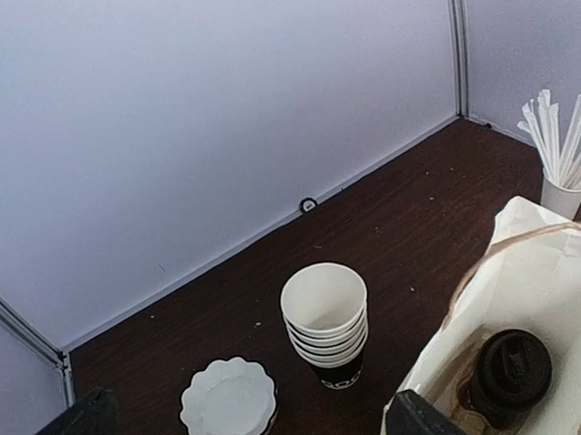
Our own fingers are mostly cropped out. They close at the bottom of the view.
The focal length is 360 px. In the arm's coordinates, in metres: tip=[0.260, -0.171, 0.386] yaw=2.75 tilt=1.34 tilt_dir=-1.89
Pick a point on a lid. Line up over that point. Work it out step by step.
Lid: at (512, 365)
Going straight down, the gripper lands: below the image
Offset right in the image ≈ 0.191 m
Offset up in the image ≈ 0.090 m
Image right, in the arm's axes = (cos(yaw), sin(yaw)) = (cos(2.75), sin(2.75)) = (-0.924, 0.382)
Image up, in the arm's axes = (-sin(yaw), cos(yaw)) = (-0.382, -0.924)
Move = offset right * image right + offset up * image up = 0.191 * (-0.924, 0.382) + 0.090 * (-0.382, -0.924) = (-0.211, -0.010) m
Goal = tip + move = (0.260, -0.171) + (-0.211, -0.010) = (0.049, -0.181) m
Length of the move = sqrt((-0.211)^2 + (-0.010)^2) = 0.211 m
Lined up to begin with (within 0.02 m)? 0.211 >= 0.02, so no
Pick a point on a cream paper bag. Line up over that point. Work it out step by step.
Cream paper bag: at (526, 283)
Going straight down, the gripper lands: below the image
Offset right in the image ≈ 0.218 m
Offset up in the image ≈ 0.143 m
Image right, in the arm's axes = (cos(yaw), sin(yaw)) = (cos(2.75), sin(2.75)) = (-0.924, 0.382)
Image up, in the arm's axes = (-sin(yaw), cos(yaw)) = (-0.382, -0.924)
Move = offset right * image right + offset up * image up = 0.218 * (-0.924, 0.382) + 0.143 * (-0.382, -0.924) = (-0.256, -0.049) m
Goal = tip + move = (0.260, -0.171) + (-0.256, -0.049) = (0.004, -0.220) m
Length of the move = sqrt((-0.256)^2 + (-0.049)^2) = 0.261 m
Lined up to begin with (within 0.02 m)? 0.261 >= 0.02, so no
